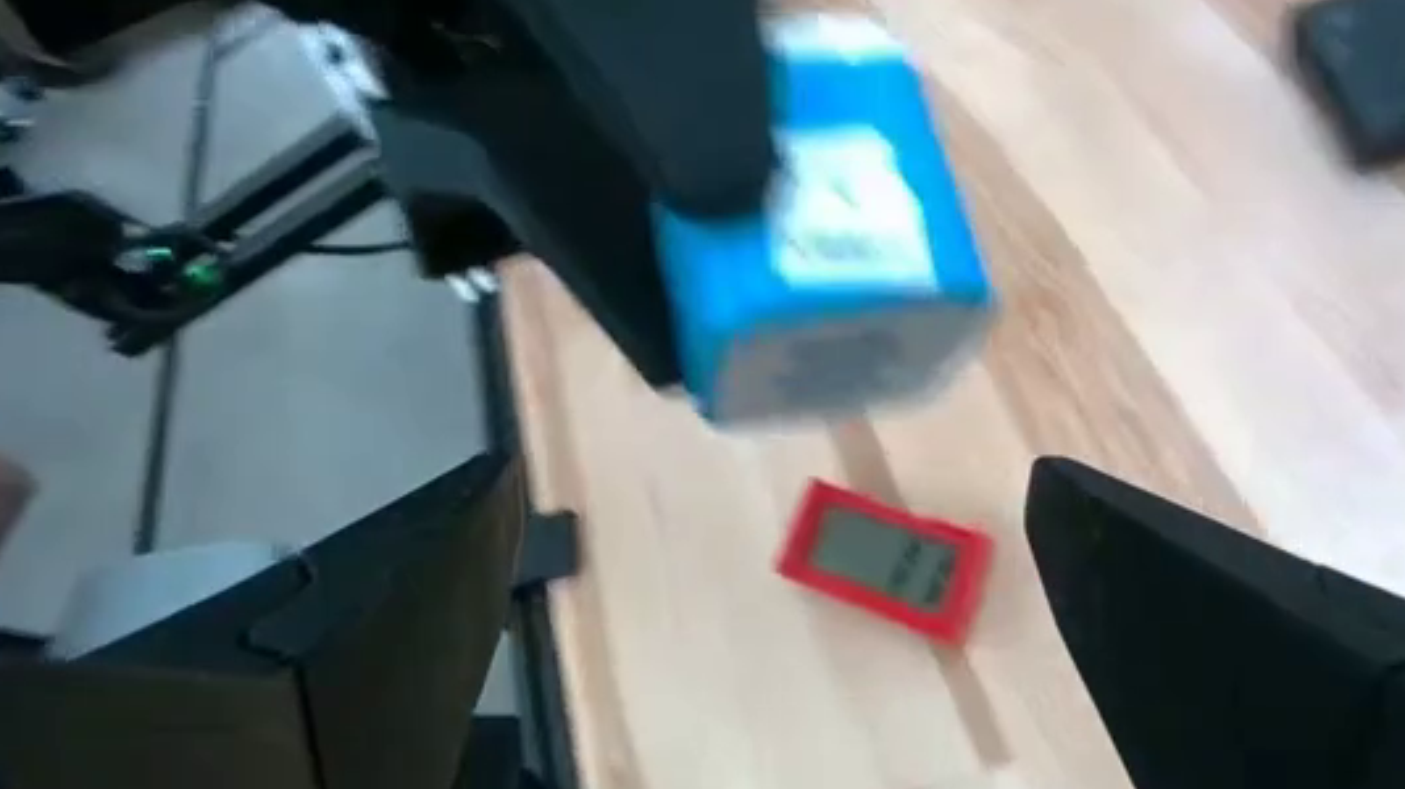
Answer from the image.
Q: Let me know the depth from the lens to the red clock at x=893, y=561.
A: 27.1 centimetres.
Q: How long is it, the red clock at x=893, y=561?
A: 6.3 centimetres.
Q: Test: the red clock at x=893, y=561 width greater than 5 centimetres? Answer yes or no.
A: No.
